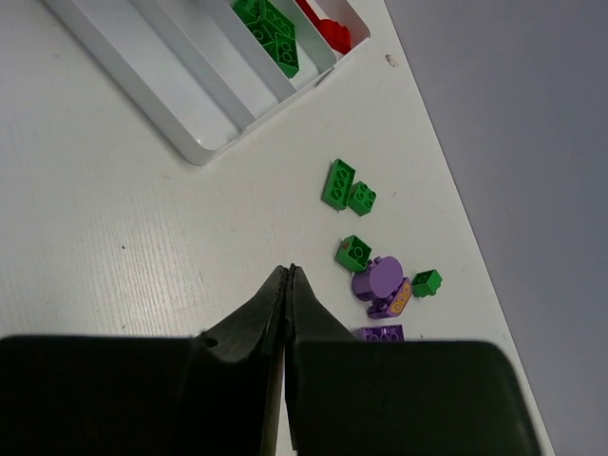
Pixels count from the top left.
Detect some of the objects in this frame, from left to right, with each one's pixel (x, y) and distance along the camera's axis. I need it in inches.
1. white divided tray: [194, 67]; 16.0 in
2. green toy block: [256, 28]; 18.3 in
3. green toy block: [275, 21]; 18.7 in
4. green toy block: [285, 55]; 18.6 in
5. green toy block: [340, 178]; 19.1 in
6. green toy block: [352, 254]; 17.5 in
7. green toy block: [362, 199]; 18.8 in
8. purple toy block: [382, 276]; 17.5 in
9. purple toy block: [394, 304]; 17.4 in
10. green toy block: [425, 284]; 19.3 in

